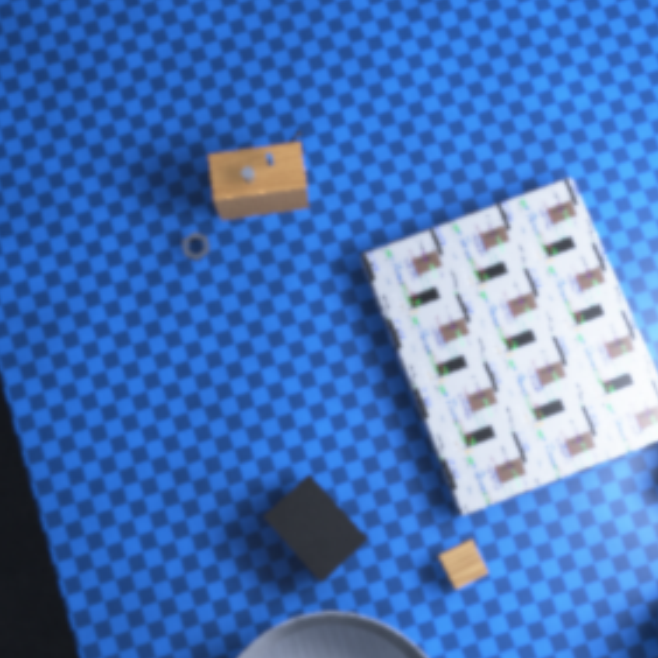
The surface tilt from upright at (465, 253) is 90°.
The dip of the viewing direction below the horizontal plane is 82°.
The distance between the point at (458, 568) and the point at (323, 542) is 3.9 inches.
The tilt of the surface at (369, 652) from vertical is 90°.
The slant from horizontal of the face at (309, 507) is 0°.
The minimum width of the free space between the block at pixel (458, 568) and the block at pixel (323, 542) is 2.0 inches.
